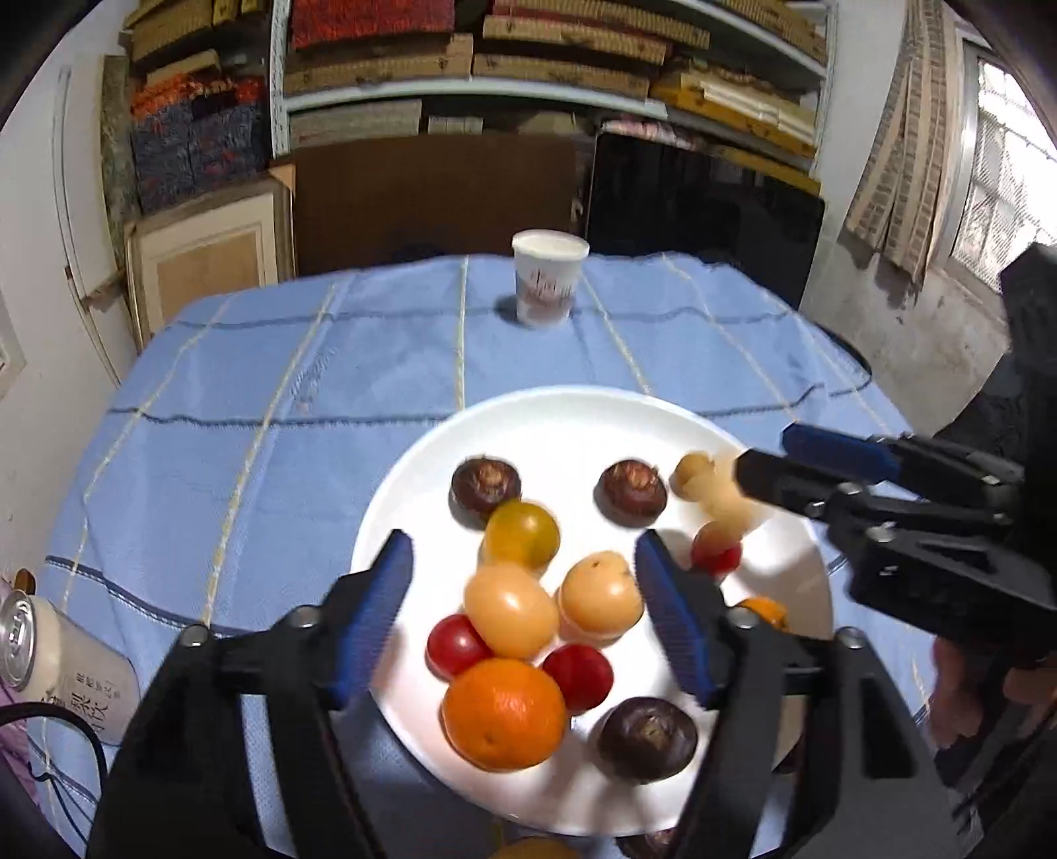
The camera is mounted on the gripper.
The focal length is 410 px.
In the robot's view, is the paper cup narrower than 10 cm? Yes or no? yes
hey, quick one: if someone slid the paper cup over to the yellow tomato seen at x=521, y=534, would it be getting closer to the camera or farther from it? closer
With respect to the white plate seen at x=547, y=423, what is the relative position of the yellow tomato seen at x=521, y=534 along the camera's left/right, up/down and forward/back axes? 1.7 cm left, then 5.3 cm down, then 7.8 cm back
